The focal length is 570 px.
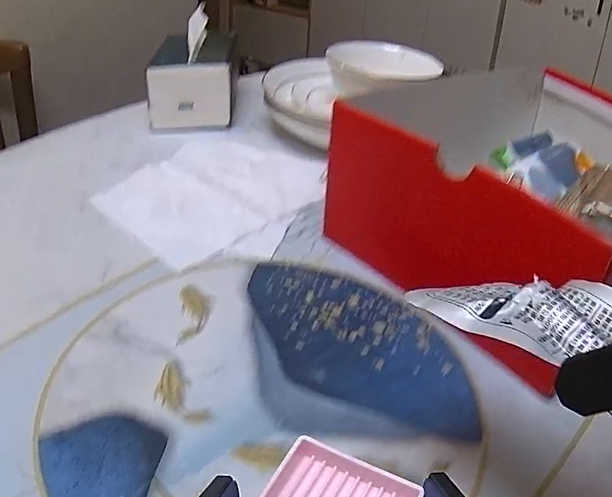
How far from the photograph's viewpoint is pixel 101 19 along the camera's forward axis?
1.184 meters

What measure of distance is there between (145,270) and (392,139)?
188mm

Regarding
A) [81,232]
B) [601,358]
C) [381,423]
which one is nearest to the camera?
[601,358]

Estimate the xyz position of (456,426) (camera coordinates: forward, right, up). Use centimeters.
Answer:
(28.6, 8.1, -9.4)

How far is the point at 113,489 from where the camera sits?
0.245 metres

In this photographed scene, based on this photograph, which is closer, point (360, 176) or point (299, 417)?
point (299, 417)

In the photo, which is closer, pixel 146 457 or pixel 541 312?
pixel 541 312

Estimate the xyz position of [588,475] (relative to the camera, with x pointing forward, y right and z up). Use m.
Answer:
(0.258, 0.152, -0.116)

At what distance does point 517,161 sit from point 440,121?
7.0 centimetres

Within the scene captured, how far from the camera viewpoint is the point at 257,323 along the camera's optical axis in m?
0.346

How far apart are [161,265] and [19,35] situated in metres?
0.967

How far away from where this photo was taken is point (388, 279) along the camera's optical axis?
15.13 inches

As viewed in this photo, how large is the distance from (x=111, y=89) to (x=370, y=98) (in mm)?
1076

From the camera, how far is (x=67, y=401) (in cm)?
28.8

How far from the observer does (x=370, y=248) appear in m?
0.389

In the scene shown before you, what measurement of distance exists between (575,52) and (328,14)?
3.965 ft

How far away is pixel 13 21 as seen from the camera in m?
1.026

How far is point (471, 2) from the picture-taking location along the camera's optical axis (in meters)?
2.041

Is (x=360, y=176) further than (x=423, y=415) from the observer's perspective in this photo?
Yes

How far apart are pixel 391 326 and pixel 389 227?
65 millimetres

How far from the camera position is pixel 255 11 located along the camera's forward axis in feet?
9.646

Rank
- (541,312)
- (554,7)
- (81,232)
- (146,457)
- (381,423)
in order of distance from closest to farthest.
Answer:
(541,312), (146,457), (381,423), (81,232), (554,7)

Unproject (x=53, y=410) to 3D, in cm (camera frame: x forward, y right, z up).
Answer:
(28.3, -14.1, -8.4)
